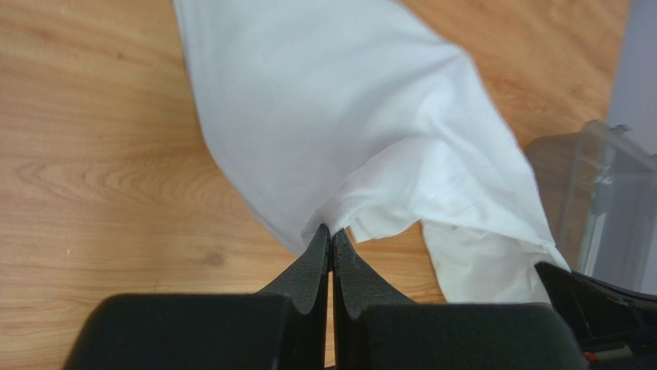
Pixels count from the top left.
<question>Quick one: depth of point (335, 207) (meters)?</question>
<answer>0.150m.</answer>
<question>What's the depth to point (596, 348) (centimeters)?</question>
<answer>28.8cm.</answer>
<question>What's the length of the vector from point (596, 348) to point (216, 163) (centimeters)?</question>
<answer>35.9cm.</answer>
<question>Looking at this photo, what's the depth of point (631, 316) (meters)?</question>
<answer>0.276m.</answer>
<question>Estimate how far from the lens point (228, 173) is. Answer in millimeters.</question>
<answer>266mm.</answer>
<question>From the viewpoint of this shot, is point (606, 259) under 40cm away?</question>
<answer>No.</answer>
